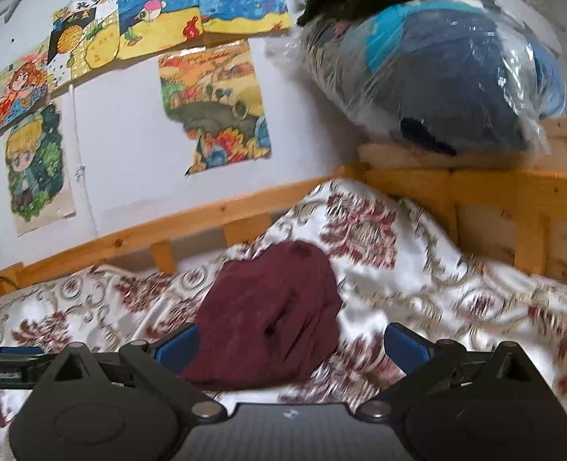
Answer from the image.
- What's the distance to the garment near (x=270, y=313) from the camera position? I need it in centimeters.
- about 40.2 centimeters
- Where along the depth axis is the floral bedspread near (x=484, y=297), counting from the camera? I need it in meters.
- about 0.286 meters
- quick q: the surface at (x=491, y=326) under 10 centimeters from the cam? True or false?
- false
